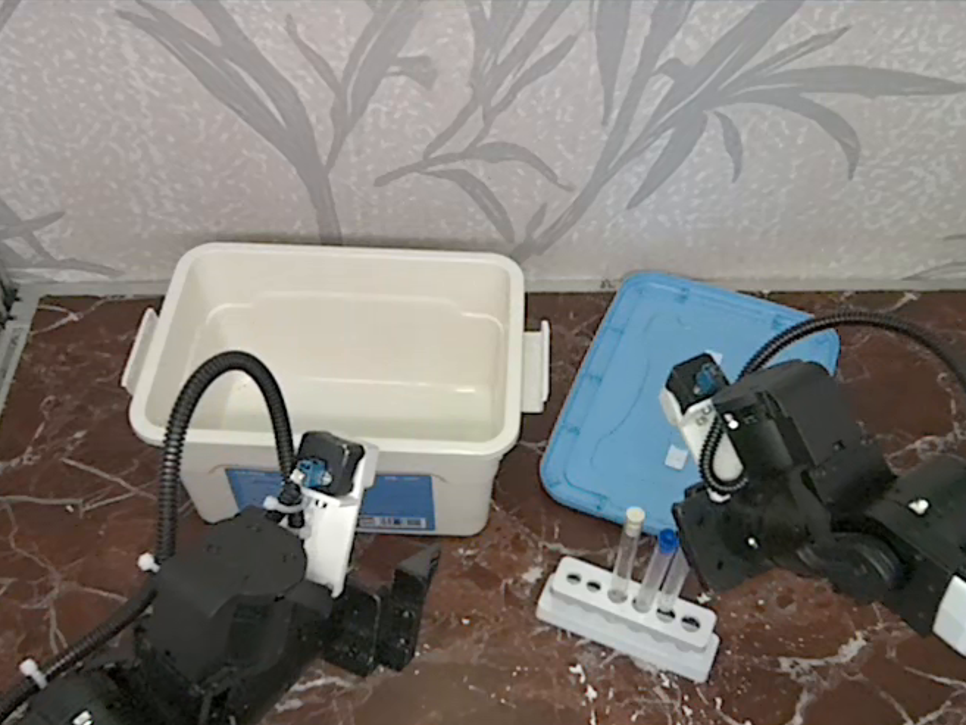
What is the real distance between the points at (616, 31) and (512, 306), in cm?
29.2
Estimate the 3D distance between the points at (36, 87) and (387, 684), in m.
0.679
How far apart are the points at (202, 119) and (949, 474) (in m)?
0.831
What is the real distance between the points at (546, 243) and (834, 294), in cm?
33.8
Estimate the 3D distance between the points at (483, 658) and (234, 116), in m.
0.598
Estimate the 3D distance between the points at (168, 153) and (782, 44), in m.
0.638
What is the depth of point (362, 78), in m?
1.083
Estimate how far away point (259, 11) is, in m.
1.026
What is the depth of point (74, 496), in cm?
107.3
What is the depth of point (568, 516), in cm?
105.6
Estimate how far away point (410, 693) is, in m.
0.944
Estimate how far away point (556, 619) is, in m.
0.972
